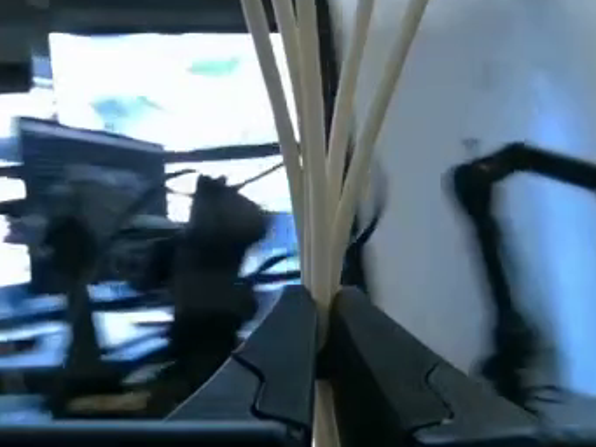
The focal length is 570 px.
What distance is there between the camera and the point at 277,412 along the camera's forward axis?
6.1cm

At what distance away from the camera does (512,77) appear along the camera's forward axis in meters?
2.125

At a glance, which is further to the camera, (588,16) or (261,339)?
(588,16)

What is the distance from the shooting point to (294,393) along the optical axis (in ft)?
0.217

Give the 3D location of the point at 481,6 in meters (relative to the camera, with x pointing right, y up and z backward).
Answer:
(0.677, 0.808, -2.120)

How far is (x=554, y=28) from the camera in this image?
215.8 cm

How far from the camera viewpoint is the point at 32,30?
2184mm

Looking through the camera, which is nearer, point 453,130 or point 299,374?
point 299,374

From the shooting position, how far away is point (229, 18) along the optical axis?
2.369 meters

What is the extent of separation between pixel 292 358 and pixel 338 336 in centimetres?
1.5

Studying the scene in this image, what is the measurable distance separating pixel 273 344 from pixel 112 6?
2.490 metres

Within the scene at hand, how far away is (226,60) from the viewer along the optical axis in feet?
7.636

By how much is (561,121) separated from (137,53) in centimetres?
166.5

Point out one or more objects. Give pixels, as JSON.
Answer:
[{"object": "cream USB cable", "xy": [301, 86]}]

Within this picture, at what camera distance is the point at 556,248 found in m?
2.190

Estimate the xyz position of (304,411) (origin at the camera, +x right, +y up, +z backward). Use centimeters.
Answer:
(0.1, -2.1, -6.3)

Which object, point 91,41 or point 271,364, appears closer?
point 271,364

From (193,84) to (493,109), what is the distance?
1166mm
